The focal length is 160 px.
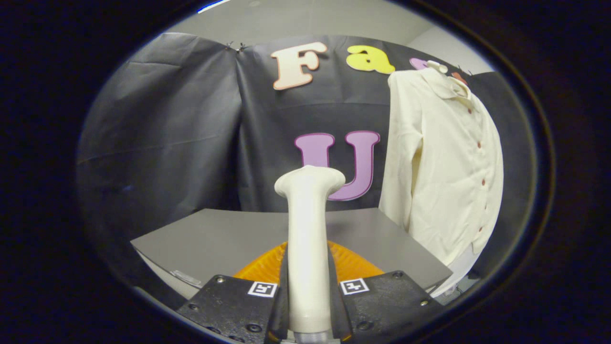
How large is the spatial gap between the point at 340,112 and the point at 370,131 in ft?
0.47

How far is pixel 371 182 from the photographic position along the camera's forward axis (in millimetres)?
583

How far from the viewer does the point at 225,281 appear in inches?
2.44

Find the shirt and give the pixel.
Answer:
(444, 162)

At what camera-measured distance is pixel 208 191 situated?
43.4cm

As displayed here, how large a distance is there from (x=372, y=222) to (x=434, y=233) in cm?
13.9

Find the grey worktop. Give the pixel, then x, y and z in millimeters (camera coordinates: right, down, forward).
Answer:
(215, 239), at (-186, 138, 247)

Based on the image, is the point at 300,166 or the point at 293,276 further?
the point at 300,166

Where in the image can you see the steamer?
[308,248]

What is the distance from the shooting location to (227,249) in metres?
0.22

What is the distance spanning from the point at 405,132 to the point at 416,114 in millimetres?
55

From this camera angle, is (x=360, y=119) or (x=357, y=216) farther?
(x=360, y=119)

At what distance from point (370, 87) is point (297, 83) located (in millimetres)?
301

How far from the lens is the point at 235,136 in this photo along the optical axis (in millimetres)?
520

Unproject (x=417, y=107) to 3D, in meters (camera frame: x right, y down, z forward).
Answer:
(0.206, -0.155, 0.214)

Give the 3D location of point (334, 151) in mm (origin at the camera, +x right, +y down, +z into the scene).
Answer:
(96, -117, 577)

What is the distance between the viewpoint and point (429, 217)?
0.682ft

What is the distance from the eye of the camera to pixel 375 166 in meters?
0.57

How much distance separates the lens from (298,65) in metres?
0.51

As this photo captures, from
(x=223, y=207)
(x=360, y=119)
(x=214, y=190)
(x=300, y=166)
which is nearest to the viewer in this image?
(x=214, y=190)
